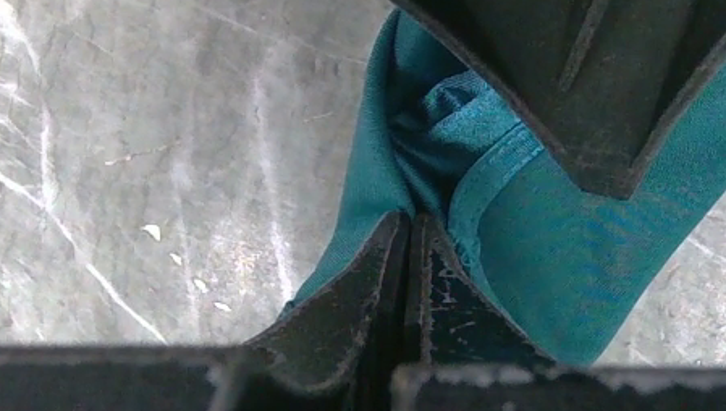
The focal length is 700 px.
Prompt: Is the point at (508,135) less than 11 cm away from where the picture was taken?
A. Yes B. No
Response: B

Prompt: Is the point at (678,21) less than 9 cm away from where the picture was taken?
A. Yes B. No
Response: B

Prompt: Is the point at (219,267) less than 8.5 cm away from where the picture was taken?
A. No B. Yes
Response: A

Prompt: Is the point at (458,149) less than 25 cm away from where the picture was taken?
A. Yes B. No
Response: A

